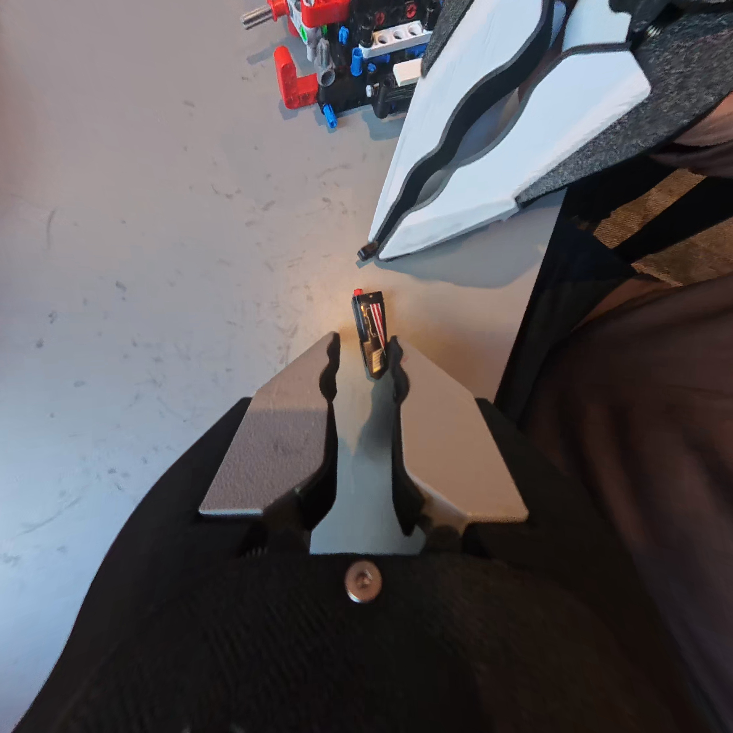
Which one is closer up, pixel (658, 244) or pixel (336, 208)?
pixel (336, 208)
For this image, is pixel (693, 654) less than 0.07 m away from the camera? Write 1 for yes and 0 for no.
0
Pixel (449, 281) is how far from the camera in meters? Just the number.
0.164
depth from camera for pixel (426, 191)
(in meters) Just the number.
0.165
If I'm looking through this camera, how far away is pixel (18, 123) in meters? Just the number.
0.142
